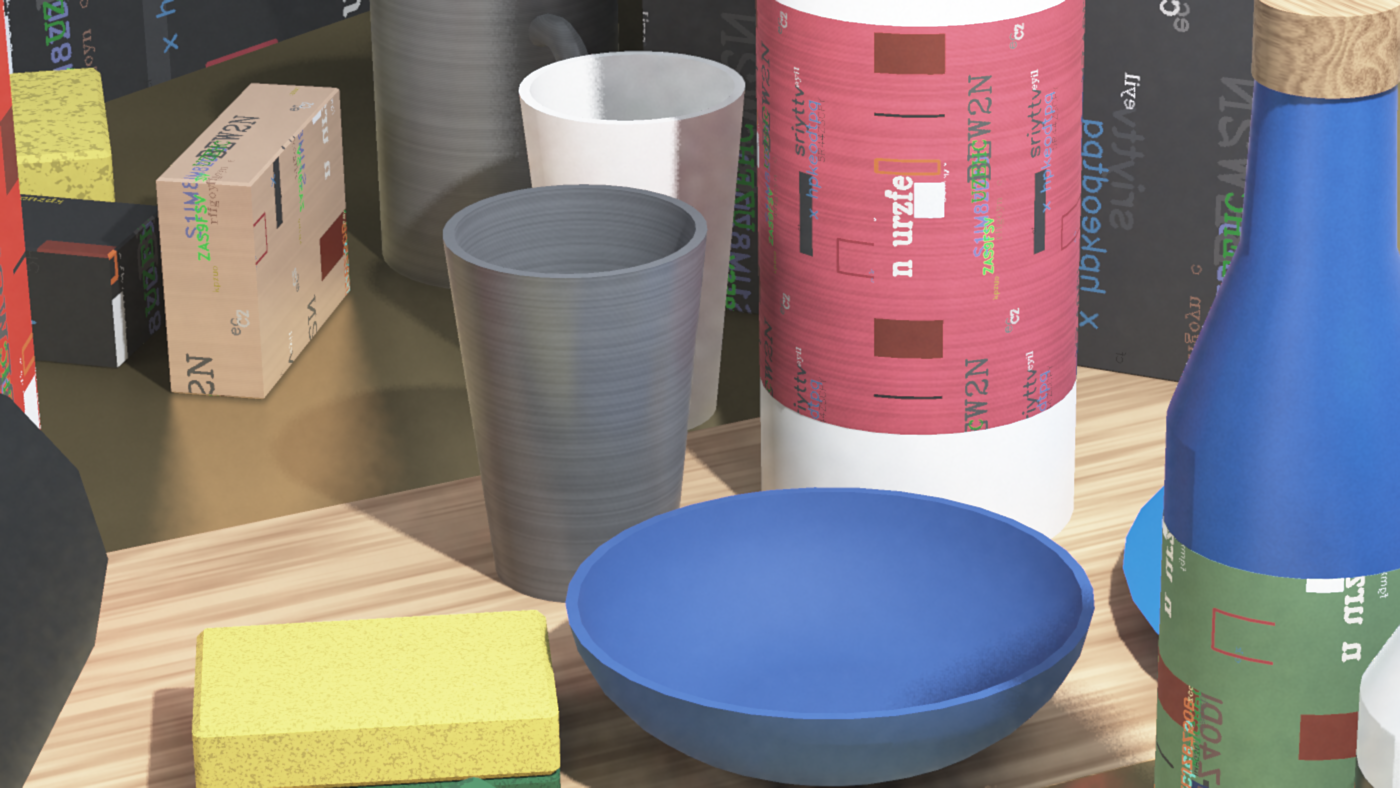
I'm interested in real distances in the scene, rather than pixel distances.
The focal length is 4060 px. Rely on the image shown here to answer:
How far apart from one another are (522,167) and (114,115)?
240 millimetres

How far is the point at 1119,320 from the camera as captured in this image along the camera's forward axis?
1.222 metres

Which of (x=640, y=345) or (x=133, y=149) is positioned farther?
(x=133, y=149)

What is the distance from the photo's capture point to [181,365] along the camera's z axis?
1.223m

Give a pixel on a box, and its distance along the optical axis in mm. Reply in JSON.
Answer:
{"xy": [253, 240], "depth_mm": 1202}

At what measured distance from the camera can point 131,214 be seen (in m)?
1.264

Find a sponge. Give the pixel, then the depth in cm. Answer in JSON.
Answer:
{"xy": [377, 703], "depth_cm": 98.4}

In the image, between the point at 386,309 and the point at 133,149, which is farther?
the point at 133,149

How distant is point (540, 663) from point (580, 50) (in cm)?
30.1

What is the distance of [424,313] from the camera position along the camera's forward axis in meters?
1.285

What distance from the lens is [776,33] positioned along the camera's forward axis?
3.511ft

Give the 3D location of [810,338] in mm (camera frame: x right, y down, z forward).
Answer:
(30, -15, 1092)

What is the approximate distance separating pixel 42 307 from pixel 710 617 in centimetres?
29.3

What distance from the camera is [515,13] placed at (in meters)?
1.265

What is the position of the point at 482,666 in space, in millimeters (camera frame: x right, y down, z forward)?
(-54, 67, 1002)

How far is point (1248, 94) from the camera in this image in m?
1.177

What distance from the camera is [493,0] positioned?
126.3 cm

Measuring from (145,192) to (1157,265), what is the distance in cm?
37.5

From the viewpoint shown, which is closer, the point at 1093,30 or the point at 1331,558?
the point at 1331,558
